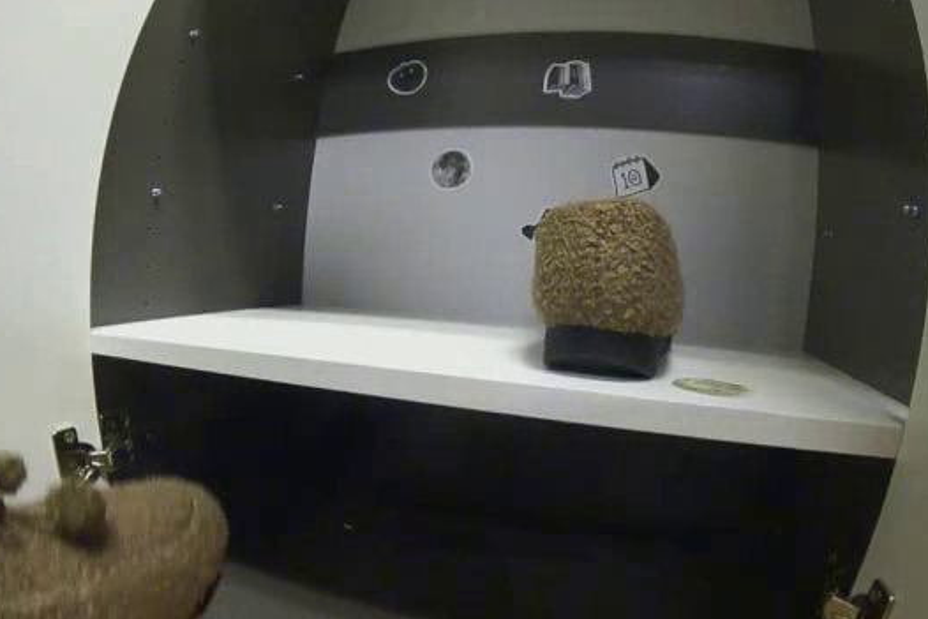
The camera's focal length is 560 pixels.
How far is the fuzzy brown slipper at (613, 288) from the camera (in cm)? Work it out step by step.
True size ~ 6.5 cm
Edge pixels: (531, 288), (683, 288)
Size in pixels = 683 - 531 = 152 px
Distance from the camera = focal length * true size / size in pixels = 560 * 6.5 / 152 = 23.9 cm
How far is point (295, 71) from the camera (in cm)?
42.6
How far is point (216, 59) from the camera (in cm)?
32.1
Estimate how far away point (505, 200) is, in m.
0.474
